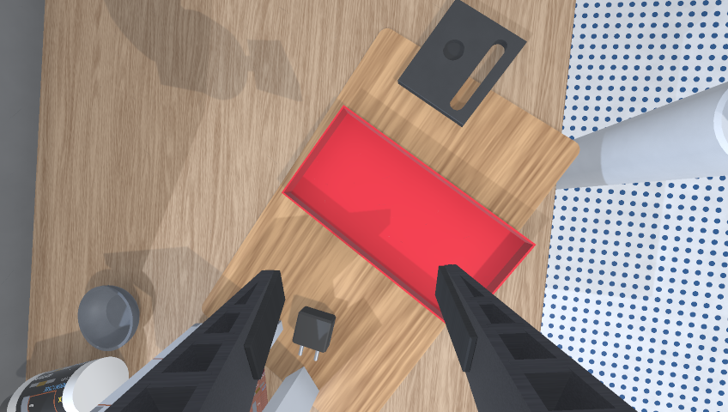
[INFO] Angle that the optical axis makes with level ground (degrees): 81
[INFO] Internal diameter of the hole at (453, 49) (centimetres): 2
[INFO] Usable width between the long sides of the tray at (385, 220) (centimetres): 11
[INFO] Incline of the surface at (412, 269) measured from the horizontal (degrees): 0
